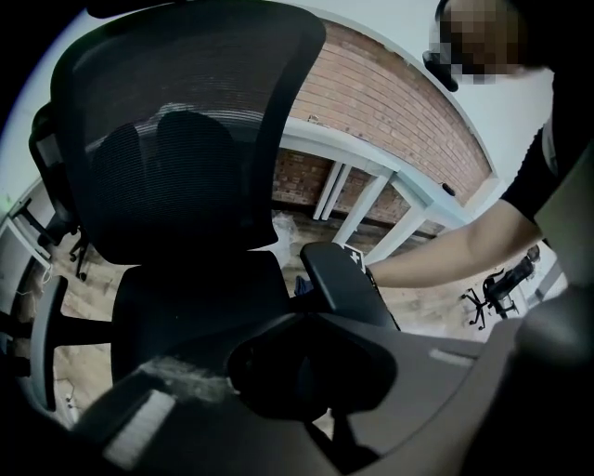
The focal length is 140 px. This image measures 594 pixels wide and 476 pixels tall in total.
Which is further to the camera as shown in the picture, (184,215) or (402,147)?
(402,147)

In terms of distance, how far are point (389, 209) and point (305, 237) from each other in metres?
0.98

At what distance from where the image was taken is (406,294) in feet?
3.37

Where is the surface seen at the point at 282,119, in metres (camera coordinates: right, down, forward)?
(-0.032, -0.210, 0.184)

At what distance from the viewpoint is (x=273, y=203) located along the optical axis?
3.871ft

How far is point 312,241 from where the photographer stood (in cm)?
111.9

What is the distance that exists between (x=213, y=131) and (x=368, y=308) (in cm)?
35.2

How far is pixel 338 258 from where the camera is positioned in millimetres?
223

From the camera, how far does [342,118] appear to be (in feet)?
2.29

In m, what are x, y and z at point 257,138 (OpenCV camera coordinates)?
(-0.073, -0.177, 0.192)

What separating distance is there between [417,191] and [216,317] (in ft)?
2.20

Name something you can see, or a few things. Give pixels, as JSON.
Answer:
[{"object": "office chair", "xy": [187, 139]}]

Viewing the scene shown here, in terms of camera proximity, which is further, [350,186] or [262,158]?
[350,186]

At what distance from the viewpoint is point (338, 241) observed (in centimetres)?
79.3

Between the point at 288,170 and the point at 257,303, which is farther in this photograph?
the point at 288,170

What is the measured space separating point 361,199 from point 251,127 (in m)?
0.54

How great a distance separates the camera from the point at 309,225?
4.005 ft

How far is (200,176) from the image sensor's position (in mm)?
194
